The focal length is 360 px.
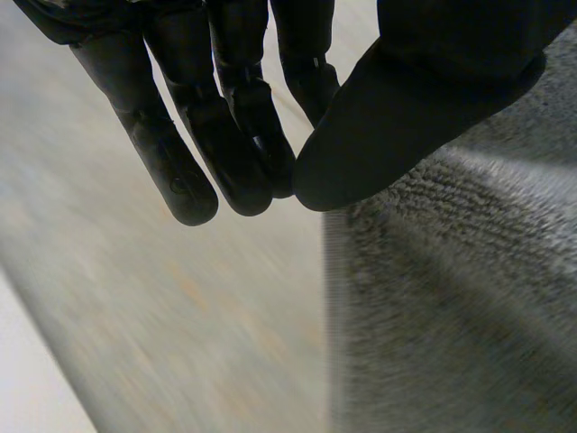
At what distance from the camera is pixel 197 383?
0.52m

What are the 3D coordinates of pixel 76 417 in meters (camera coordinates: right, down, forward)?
(-0.302, 0.280, 0.496)

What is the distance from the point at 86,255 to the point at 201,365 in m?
0.27

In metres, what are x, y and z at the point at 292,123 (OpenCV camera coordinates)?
(0.006, -0.173, 0.635)

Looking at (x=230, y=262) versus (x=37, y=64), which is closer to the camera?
(x=230, y=262)

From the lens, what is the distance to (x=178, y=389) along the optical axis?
516 millimetres

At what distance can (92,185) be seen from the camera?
62.2 cm

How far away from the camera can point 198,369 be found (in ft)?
1.72

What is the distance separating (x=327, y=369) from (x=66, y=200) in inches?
20.59

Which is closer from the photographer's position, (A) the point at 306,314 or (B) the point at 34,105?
(A) the point at 306,314

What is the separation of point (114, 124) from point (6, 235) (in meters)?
0.27

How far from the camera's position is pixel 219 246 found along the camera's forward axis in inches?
22.69

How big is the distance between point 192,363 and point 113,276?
7.58 inches

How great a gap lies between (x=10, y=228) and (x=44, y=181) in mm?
97

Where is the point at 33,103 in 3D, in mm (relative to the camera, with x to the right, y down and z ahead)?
(-496, -226, 681)

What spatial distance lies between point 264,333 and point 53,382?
0.31 m

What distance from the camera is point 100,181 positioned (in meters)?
0.62

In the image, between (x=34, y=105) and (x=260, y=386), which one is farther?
(x=34, y=105)

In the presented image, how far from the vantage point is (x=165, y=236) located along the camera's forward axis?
0.59 metres

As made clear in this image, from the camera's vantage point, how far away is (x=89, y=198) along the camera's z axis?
24.20 inches

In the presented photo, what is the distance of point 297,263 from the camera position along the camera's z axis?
56.1 cm
